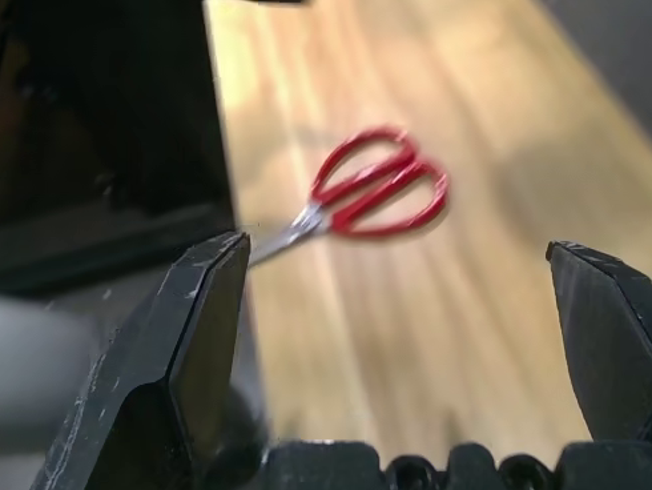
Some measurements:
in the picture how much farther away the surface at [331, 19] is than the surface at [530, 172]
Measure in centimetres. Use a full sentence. Behind the surface at [530, 172], at a greater camera distance, sits the surface at [331, 19], by 12.0 cm.
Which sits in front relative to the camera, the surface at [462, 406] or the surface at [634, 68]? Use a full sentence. Of the two, the surface at [462, 406] and the surface at [634, 68], the one nearest the camera is the surface at [462, 406].
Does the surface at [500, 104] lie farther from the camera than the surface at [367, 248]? Yes
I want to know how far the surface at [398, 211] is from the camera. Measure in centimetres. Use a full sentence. The distance between the camera and the surface at [398, 211] comes out to 35.1 cm.
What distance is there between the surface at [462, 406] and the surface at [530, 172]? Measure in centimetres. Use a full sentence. A string stretched from the surface at [462, 406] to the surface at [530, 172] would measure 17.1 cm.
